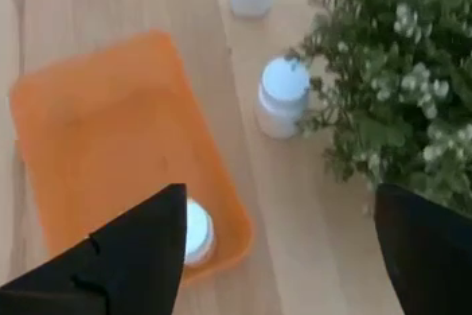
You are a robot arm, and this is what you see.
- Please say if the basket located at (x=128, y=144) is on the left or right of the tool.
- Looks like left.
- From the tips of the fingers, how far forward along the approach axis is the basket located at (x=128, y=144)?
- Something like 0.244 meters.
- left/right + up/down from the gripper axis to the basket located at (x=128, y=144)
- You'd move 0.103 meters left and 0.089 meters down.
